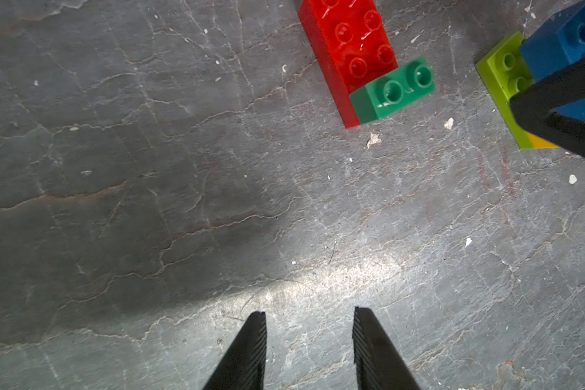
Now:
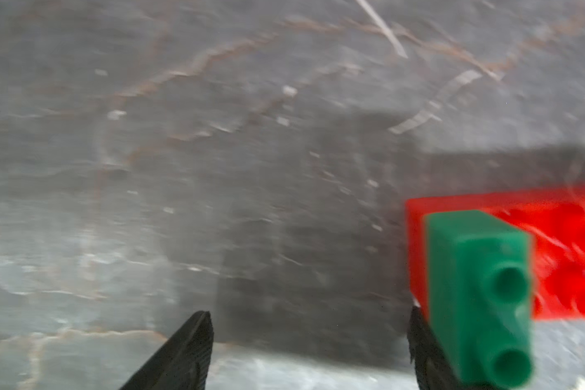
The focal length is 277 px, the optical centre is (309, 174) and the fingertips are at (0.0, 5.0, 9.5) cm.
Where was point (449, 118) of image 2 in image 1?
out of view
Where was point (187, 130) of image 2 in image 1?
[37, 12]
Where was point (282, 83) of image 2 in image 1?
out of view
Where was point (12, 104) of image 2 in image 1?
out of view
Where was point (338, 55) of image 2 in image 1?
out of view
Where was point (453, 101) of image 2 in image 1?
out of view
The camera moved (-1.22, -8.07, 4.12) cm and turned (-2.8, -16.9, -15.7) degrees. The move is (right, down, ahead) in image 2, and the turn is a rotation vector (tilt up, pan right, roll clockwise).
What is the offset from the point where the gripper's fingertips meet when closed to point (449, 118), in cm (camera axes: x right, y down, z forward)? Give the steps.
Match in image 1: out of view, so can't triangulate
Depth ≈ 9.3 cm
Right of the camera ≈ 4.7 cm
Down from the camera ≈ -1.7 cm
From the fingertips = (right, down, depth) − fingertips = (4.7, -1.7, 9.3) − (0.0, 5.0, 9.5) = (4.7, -6.7, -0.2) cm
If I closed now, would that point be between the fingertips? no
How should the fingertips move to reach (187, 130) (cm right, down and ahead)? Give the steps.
Match in image 1: (37, 12)
Lens distortion: small
With the camera's turn undone = (37, 12) rotated by (2.8, 16.9, 15.7) degrees = (201, -23)
Shift in y = -23 − 130 = -153 px
Pixels from centre = -23 − 174 = -197 px
Depth = (focal length × move down − pixels from centre × move ahead) ÷ shift = (277 × (-8.07) − (-197) × 4.12) ÷ (-153) = (-2235.39 − (-811.64)) ÷ (-153) = -1423.75 ÷ (-153) = 9.3 cm
Right of the camera = (x − centre x) × depth ÷ focal length = (187 − 309) × 9.3 ÷ 277 = -4.1 cm
Down from the camera = (y − centre y) × depth ÷ focal length = (130 − 174) × 9.3 ÷ 277 = -1.5 cm
From the fingertips = (right, down, depth) − fingertips = (-4.1, -1.5, 9.3) − (0.0, 5.0, 9.5) = (-4.1, -6.5, -0.2) cm
If I closed now, would that point be between the fingertips? no
